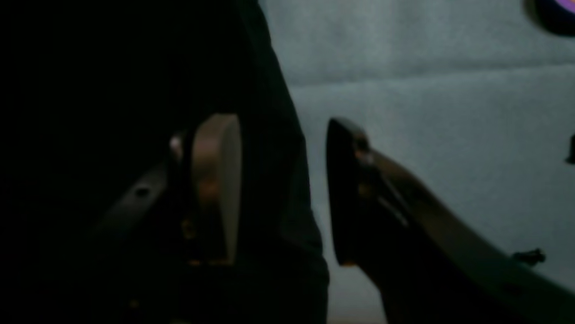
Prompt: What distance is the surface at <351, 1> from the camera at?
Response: 26.2 centimetres.

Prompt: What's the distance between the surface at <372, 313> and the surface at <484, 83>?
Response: 17.4 centimetres.

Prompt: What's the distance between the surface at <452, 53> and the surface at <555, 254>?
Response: 14.8 centimetres.

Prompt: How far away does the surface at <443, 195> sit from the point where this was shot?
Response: 23.2 centimetres.

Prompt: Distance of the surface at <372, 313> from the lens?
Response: 22.5 centimetres.

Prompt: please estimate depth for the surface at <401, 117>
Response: 24.4 centimetres.

